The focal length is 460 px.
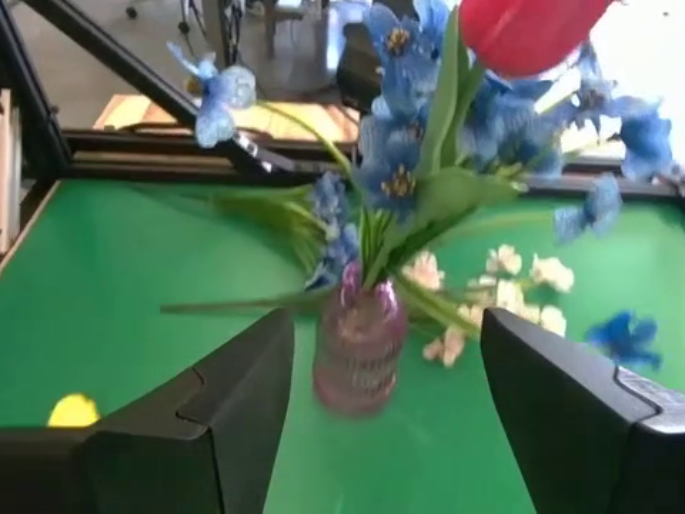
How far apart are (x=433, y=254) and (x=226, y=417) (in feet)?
1.374

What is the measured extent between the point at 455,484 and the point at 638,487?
0.967 ft

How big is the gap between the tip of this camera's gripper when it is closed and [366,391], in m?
0.229

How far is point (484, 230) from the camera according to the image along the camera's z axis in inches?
19.40

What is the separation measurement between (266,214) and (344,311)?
21.3 centimetres

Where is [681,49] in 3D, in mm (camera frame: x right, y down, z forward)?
(2244, -1374, 2941)

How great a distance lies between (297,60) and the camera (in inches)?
93.26

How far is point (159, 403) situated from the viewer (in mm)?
63

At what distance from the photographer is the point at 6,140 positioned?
44.1 centimetres

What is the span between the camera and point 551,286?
437mm

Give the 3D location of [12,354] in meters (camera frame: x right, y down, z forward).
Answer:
(-0.260, 0.077, 0.369)

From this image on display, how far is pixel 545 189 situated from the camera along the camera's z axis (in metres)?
0.529

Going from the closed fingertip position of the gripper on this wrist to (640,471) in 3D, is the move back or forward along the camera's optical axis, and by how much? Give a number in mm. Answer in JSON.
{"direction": "back", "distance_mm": 52}

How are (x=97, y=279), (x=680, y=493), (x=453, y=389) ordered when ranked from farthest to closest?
1. (x=97, y=279)
2. (x=453, y=389)
3. (x=680, y=493)

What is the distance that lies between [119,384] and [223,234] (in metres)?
0.173

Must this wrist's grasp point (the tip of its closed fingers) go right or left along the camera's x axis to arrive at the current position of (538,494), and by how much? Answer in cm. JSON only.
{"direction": "right", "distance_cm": 2.1}

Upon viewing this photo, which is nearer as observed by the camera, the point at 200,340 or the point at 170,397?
the point at 170,397

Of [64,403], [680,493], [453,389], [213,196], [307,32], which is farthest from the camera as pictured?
[307,32]

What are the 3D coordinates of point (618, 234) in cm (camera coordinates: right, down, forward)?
(30.7, -2.5, 50.1)

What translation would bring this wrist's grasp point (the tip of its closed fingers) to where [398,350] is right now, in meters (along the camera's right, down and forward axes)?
(0.024, 0.045, 0.199)

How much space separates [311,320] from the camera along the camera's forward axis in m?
0.405

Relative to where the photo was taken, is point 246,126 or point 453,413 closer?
point 453,413

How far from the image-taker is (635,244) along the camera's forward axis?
0.492 metres

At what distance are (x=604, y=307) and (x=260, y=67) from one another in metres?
2.210

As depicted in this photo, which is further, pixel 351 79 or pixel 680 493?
pixel 351 79

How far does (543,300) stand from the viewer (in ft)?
1.405

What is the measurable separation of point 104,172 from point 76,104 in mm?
1916
